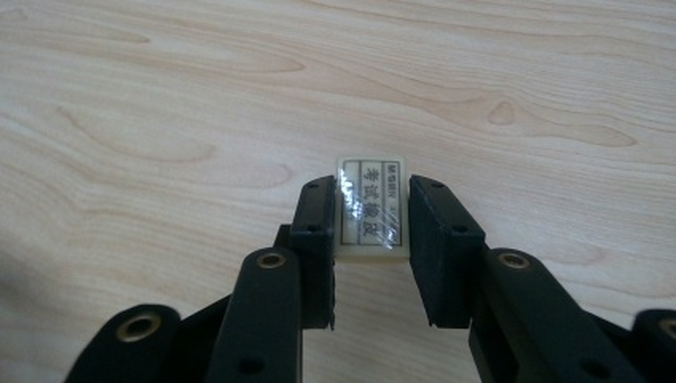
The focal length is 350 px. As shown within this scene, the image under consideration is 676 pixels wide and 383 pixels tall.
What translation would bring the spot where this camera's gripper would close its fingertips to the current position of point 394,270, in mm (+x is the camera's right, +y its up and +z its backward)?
(14, -26, -28)

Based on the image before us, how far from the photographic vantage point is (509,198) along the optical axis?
0.15m

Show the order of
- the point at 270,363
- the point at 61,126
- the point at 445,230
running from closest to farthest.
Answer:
the point at 270,363, the point at 445,230, the point at 61,126

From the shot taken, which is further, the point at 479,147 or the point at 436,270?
the point at 479,147

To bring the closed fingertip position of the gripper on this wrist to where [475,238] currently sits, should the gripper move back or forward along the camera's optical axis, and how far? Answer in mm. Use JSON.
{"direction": "back", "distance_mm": 37}

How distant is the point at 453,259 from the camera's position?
0.08 metres

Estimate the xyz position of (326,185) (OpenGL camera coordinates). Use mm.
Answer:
(-4, 2, -107)

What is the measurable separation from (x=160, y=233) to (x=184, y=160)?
38 millimetres

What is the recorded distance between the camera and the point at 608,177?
150mm

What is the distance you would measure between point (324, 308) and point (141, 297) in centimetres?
10.1

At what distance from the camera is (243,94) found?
0.603 ft

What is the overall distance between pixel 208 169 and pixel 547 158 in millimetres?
158

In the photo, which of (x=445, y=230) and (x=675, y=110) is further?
(x=675, y=110)

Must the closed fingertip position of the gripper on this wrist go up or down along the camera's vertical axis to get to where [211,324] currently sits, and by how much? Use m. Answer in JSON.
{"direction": "down", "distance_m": 0.019}

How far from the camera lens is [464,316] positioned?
0.264 ft

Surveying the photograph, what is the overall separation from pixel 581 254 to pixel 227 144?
0.16 meters

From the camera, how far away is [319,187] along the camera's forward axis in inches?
4.12

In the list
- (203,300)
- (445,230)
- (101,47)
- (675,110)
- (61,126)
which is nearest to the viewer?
(445,230)

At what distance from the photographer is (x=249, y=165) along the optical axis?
16.6cm

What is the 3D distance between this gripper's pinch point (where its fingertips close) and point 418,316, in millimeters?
52

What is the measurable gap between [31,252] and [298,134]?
0.435 feet

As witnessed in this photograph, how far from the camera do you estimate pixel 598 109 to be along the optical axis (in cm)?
16.5

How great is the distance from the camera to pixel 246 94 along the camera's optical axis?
0.18 meters

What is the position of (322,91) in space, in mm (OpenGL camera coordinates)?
(-8, 52, -181)

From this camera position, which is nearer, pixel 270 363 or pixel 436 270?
pixel 270 363

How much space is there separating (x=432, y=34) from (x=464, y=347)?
159mm

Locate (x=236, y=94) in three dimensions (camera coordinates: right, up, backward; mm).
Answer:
(-54, 51, -184)
